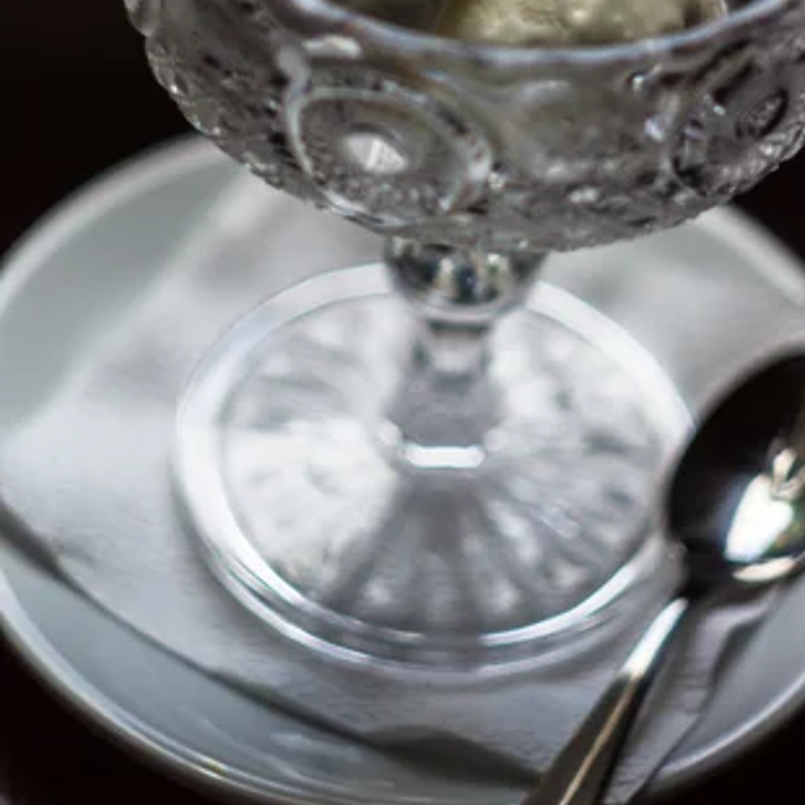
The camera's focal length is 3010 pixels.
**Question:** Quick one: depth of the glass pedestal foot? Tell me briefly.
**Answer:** The depth is 48.4cm.

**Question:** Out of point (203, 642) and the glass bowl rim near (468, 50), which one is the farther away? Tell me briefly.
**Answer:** Point (203, 642) is further away.

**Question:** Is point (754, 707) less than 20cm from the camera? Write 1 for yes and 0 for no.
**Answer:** 0

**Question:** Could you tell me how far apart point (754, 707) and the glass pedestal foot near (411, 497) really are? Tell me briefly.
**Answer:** Roughly 7.2cm.

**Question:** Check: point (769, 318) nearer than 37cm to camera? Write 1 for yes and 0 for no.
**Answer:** 0

